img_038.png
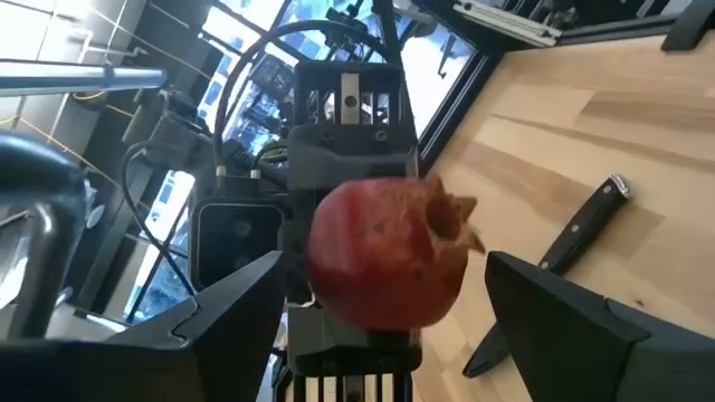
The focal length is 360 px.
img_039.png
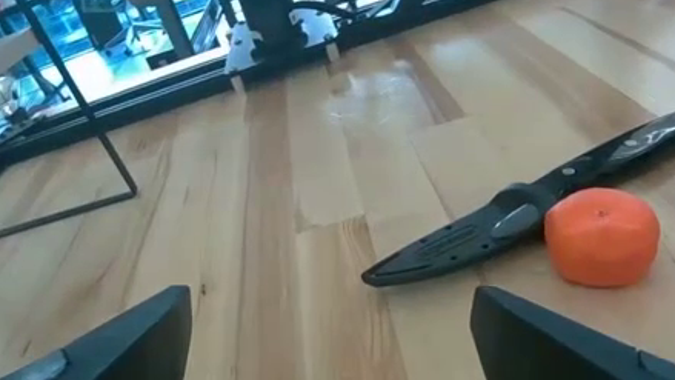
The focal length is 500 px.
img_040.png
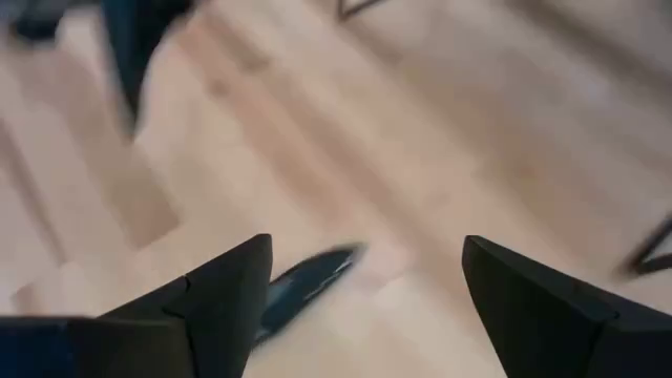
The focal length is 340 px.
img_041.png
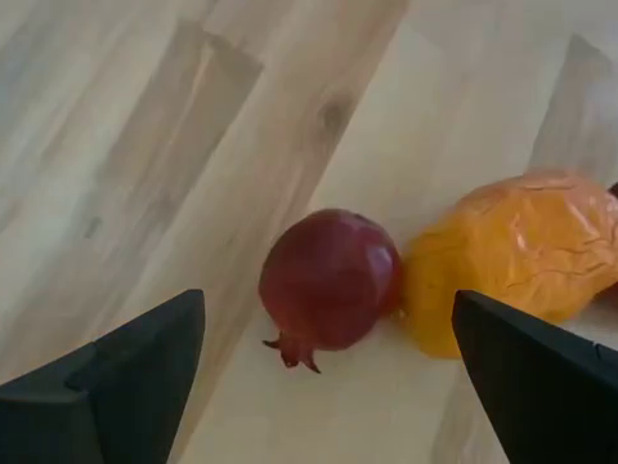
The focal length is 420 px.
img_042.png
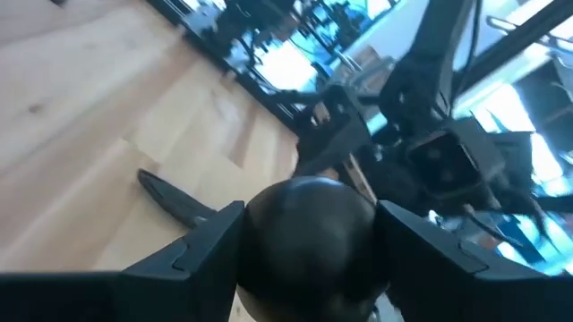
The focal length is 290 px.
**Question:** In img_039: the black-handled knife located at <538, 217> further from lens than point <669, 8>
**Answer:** Nope

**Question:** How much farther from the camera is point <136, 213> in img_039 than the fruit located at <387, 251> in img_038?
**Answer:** 288 millimetres

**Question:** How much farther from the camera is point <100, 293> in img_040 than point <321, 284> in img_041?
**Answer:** 141 millimetres

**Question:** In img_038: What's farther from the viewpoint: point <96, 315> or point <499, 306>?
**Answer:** Point <96, 315>

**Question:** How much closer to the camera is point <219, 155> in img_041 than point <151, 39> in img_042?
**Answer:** 240 millimetres

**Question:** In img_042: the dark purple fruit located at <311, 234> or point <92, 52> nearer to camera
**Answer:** The dark purple fruit located at <311, 234>

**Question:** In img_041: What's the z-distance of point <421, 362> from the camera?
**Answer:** Roughly 174 millimetres

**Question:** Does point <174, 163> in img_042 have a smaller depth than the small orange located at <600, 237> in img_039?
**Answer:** Nope

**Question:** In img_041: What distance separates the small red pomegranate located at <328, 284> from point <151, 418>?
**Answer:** Roughly 65 millimetres

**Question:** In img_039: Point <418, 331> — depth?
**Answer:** Roughly 221 millimetres

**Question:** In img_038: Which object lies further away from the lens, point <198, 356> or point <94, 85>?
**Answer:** Point <94, 85>

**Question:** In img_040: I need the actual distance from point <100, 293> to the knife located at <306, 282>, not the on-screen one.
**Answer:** Roughly 164 millimetres

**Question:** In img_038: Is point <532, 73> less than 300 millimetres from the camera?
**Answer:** Nope

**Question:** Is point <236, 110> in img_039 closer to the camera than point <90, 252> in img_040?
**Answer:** Nope

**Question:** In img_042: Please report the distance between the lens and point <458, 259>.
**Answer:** Roughly 64 millimetres

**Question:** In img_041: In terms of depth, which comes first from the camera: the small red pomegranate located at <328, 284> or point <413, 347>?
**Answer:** The small red pomegranate located at <328, 284>

